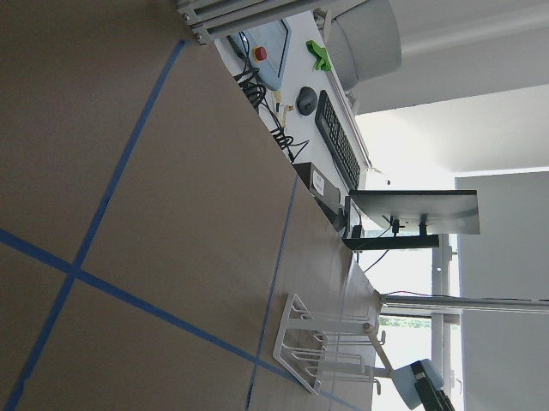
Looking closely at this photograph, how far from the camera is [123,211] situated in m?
0.45

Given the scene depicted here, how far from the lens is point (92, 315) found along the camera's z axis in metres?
0.41

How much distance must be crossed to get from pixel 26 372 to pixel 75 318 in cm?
6.1

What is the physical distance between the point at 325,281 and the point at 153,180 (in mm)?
608

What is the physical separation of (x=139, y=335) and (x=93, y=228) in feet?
0.45

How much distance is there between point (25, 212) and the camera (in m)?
0.35

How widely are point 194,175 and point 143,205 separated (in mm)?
107

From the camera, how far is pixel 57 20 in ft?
1.28

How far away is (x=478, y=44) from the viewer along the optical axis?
7.329 ft

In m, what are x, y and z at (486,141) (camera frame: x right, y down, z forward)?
(1.292, -0.404, 2.429)

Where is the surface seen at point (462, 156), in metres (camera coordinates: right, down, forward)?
(1.224, -0.337, 2.598)

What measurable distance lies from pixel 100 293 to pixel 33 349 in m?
0.08

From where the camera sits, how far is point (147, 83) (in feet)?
1.63

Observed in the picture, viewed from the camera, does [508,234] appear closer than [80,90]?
No

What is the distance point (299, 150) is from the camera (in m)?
1.06

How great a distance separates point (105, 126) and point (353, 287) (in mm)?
926

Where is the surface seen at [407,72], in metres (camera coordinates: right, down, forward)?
(0.791, -0.808, 2.373)

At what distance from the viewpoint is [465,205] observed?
103.6cm

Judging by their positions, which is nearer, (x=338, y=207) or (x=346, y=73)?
(x=338, y=207)

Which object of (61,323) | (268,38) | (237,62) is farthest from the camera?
(268,38)

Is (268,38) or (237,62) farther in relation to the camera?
(268,38)

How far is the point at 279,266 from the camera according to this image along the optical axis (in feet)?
2.55

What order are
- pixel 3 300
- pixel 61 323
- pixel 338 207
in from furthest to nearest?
pixel 338 207, pixel 61 323, pixel 3 300
